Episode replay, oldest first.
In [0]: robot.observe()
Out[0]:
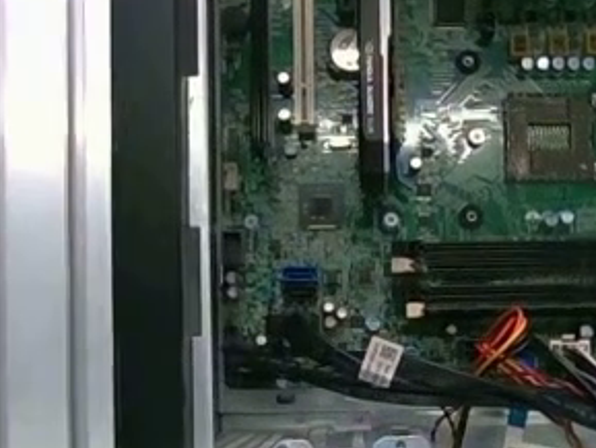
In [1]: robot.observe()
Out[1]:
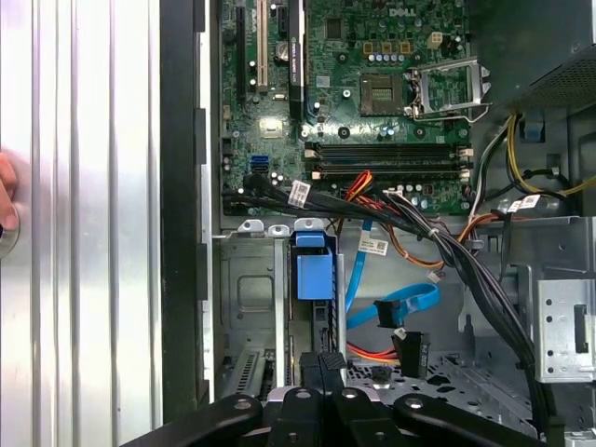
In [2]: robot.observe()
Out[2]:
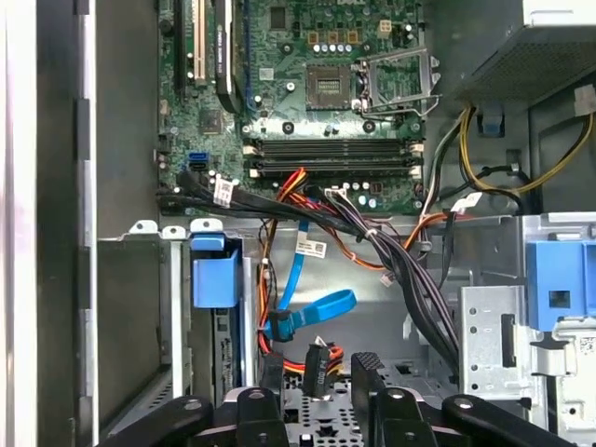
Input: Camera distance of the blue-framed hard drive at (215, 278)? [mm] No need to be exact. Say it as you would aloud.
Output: one hundred ninety-nine millimetres
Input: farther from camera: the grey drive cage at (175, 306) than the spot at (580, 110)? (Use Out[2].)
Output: no
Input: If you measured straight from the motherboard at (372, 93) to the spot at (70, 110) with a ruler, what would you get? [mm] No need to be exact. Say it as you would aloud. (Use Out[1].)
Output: three hundred eight millimetres
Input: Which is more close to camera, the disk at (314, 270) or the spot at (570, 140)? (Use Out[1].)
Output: the disk at (314, 270)
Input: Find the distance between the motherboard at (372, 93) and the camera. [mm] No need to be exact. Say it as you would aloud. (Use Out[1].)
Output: three hundred sixty-three millimetres
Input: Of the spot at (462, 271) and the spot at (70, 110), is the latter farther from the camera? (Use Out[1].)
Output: yes
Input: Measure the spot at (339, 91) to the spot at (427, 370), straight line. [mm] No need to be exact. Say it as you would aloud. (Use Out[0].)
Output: one hundred fifty-three millimetres
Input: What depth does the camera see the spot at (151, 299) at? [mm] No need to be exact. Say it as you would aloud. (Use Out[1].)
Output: three hundred seventy-five millimetres
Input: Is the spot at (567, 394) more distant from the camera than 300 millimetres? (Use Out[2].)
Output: no
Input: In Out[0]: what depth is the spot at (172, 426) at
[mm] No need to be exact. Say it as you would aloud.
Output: two hundred thirty-one millimetres
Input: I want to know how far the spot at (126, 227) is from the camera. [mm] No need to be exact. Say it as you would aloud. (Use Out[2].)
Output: two hundred sixty-one millimetres
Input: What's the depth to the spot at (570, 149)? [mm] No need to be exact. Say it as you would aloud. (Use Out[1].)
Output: three hundred seventy-four millimetres
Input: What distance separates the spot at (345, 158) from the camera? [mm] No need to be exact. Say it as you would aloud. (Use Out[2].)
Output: three hundred thirty-four millimetres
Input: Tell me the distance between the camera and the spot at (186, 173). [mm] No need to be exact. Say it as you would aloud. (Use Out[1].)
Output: two hundred two millimetres
